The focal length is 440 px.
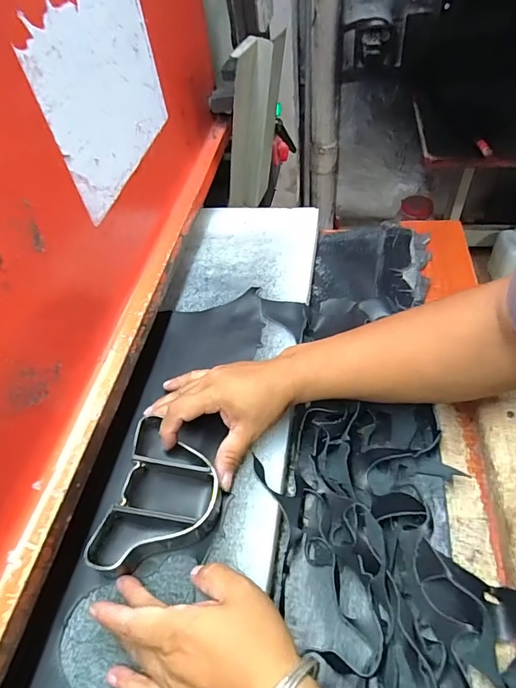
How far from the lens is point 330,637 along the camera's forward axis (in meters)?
0.363

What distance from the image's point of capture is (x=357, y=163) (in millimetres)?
2003

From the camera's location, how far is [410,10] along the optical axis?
1.468m

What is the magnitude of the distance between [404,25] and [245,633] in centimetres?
186.4

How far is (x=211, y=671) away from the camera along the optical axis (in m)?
0.278

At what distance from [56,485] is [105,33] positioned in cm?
41.1

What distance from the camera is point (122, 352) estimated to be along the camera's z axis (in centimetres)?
44.0

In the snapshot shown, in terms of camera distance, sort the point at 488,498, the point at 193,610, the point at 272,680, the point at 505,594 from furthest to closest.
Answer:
the point at 488,498 → the point at 505,594 → the point at 193,610 → the point at 272,680

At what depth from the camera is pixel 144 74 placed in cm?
48.6

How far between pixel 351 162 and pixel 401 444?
1.844m

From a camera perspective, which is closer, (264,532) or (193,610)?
(193,610)

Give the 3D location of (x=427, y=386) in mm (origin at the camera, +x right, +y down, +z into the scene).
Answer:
(154, 37, 401)

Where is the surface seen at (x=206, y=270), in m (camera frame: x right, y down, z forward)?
(-0.074, -0.107, 0.620)

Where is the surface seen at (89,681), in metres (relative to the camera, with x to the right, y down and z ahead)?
(-0.124, 0.246, 0.327)

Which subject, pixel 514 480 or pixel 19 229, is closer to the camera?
pixel 19 229

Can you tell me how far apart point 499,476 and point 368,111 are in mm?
1825

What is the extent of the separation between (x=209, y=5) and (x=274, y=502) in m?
0.896

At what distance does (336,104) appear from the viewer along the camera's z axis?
1760 mm

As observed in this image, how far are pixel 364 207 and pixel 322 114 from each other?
1.802ft

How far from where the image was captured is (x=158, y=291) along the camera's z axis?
506 millimetres

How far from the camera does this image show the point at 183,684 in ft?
0.934

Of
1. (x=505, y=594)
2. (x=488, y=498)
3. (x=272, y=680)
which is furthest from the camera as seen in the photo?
(x=488, y=498)

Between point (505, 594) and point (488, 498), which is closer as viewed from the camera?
point (505, 594)
